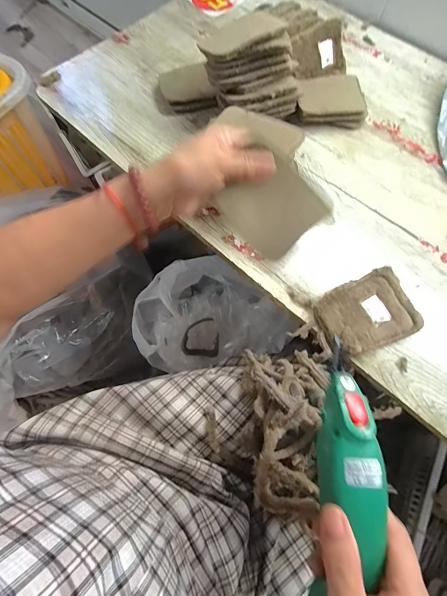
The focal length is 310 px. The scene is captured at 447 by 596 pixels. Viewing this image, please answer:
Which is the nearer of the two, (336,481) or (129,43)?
(336,481)

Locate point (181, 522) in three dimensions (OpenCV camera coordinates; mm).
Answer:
(-44, 234, 318)

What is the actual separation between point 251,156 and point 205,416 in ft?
0.964

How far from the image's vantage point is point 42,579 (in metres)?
0.150

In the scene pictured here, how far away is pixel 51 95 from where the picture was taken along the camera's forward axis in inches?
22.05

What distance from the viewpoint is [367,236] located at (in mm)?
457

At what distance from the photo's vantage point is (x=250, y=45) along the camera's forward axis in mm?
417

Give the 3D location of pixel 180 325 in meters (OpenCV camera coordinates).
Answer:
(-0.096, 0.061, 0.676)

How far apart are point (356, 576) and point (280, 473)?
116 mm

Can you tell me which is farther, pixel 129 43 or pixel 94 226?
pixel 129 43

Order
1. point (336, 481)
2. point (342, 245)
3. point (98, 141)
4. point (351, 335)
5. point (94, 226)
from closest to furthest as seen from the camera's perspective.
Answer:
1. point (336, 481)
2. point (94, 226)
3. point (351, 335)
4. point (342, 245)
5. point (98, 141)

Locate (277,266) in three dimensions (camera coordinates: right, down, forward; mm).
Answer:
(77, -44, 432)

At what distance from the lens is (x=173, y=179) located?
0.268m

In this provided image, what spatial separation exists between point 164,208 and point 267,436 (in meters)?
0.238

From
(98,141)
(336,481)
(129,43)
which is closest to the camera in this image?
(336,481)

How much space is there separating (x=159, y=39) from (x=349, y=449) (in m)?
0.772

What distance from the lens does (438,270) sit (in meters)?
0.438

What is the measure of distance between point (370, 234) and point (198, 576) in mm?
470

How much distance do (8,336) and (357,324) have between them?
0.706 meters

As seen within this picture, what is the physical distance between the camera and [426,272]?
0.436 metres

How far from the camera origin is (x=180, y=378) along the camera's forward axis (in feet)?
1.290

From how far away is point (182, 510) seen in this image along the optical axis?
0.320 m

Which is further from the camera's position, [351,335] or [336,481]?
[351,335]
